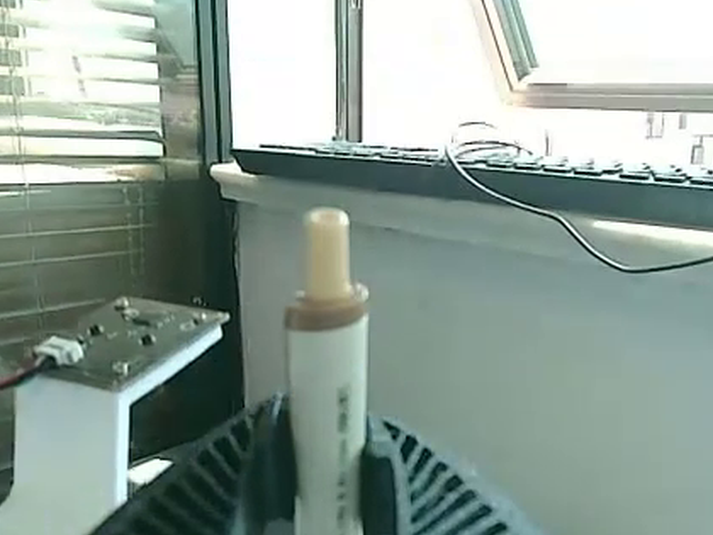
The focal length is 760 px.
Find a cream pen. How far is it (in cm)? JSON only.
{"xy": [328, 313], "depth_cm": 11.1}
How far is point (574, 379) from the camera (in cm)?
51.8
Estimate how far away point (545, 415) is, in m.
0.541
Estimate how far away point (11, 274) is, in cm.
65.3
